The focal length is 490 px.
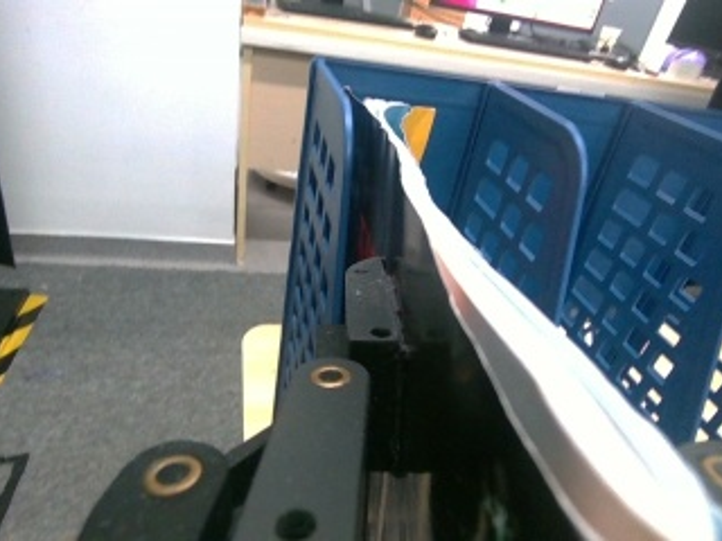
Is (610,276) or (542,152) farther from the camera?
(610,276)

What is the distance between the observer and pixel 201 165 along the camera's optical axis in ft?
4.614

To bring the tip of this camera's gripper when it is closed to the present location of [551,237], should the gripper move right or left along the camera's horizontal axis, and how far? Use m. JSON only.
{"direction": "right", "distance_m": 0.064}

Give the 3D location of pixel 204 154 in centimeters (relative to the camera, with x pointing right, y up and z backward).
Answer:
(-45.0, 33.3, -139.0)

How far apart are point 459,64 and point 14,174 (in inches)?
50.71

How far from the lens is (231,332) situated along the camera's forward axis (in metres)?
1.331

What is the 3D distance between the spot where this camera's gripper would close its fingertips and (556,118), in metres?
0.115

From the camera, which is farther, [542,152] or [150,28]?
[150,28]

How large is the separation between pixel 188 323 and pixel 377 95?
122.8cm

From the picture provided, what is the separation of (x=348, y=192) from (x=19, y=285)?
1.526 metres

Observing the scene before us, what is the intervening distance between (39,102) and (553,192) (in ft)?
4.748

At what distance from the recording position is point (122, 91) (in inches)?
49.37

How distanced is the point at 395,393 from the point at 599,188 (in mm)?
234

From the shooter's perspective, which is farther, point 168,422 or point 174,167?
point 174,167

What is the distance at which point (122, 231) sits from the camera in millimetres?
1484

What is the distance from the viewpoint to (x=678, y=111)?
10.40 inches

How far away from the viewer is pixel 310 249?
0.211 meters

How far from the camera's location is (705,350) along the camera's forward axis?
0.693 feet

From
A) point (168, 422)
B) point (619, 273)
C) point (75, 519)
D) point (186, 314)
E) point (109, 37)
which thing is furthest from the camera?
point (186, 314)

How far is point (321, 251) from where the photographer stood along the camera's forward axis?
0.190 m

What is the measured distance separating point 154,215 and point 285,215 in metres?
0.573

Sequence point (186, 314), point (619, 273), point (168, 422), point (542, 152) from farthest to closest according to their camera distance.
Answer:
point (186, 314)
point (168, 422)
point (619, 273)
point (542, 152)

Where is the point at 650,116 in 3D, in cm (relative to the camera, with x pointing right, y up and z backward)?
(14.1, 7.5, -24.0)

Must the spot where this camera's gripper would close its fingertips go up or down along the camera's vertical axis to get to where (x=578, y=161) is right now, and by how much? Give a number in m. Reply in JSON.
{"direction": "up", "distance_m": 0.045}

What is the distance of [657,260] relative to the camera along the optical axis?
23.9 centimetres

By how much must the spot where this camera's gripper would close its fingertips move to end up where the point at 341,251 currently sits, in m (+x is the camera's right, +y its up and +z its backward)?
(-0.013, 0.014, -0.053)

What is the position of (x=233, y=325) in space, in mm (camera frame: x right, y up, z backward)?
(-355, -154, -1356)
